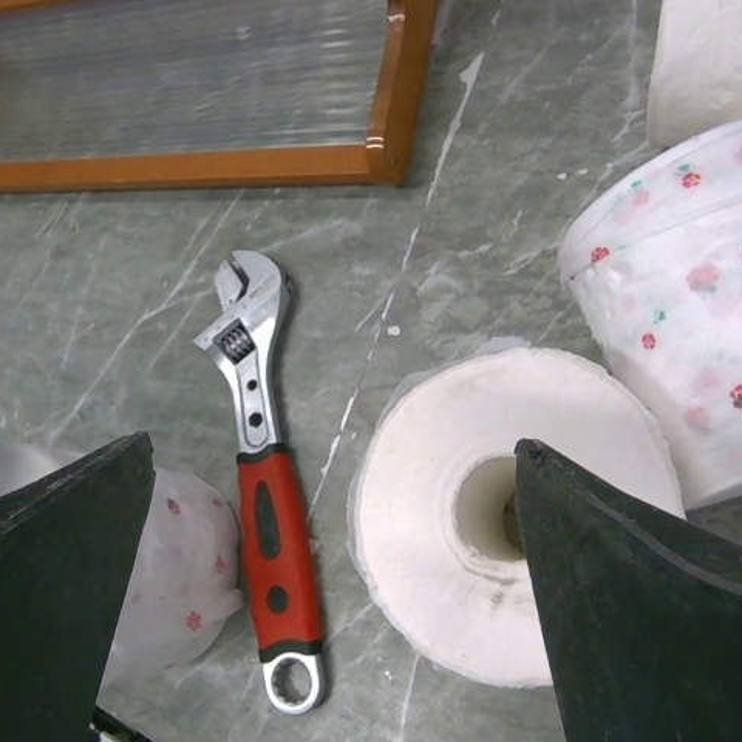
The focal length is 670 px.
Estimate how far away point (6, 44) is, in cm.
57.1
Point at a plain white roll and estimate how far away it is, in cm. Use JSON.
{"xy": [435, 552], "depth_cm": 23.2}
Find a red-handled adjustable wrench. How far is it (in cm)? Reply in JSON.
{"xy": [252, 286], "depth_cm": 39.4}
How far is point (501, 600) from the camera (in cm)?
22.0
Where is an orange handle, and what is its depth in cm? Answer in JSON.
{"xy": [275, 557], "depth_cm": 34.5}
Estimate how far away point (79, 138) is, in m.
0.507
